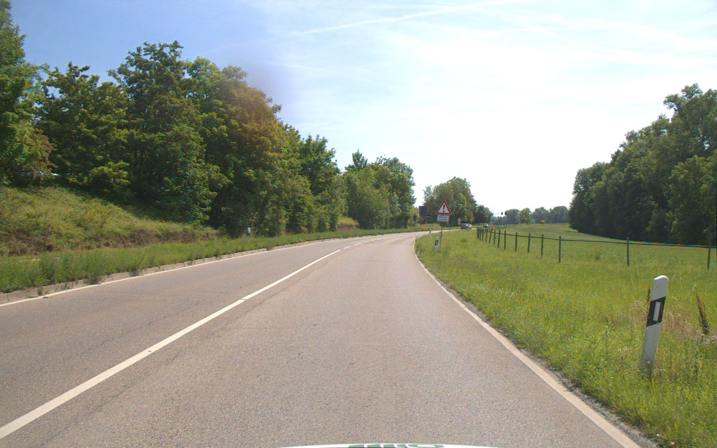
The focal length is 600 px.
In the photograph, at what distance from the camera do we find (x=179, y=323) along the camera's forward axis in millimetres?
8611

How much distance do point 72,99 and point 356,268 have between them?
69.2 ft

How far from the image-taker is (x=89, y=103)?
3334cm

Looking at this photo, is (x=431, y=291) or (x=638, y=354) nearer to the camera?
(x=638, y=354)

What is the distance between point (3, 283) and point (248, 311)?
4645 mm

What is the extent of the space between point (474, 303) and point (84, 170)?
90.7 feet

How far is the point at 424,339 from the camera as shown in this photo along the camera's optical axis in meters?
7.85

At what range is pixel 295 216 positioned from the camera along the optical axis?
57.1 meters

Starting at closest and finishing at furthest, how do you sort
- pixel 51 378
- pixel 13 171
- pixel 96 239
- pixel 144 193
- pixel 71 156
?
pixel 51 378
pixel 96 239
pixel 13 171
pixel 71 156
pixel 144 193

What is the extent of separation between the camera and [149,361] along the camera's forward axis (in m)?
6.40

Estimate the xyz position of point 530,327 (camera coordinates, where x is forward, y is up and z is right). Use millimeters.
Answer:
(7813, -1324, 2152)

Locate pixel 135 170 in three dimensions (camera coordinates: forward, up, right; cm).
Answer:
(3534, 278, -1340)

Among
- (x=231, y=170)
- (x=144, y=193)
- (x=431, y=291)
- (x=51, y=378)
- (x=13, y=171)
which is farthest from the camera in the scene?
(x=231, y=170)

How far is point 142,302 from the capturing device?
10.5 metres

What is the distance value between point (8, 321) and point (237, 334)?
3.41 m

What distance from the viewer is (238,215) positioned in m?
41.7

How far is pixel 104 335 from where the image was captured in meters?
7.75

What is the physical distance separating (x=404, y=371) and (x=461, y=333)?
2.36m

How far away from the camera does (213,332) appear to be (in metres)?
7.91

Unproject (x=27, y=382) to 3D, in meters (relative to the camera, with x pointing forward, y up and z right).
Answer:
(5.46, -1.40, -3.05)

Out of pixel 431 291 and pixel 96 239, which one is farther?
pixel 96 239

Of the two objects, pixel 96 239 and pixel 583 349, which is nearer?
pixel 583 349

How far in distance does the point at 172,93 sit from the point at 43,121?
7.86 m
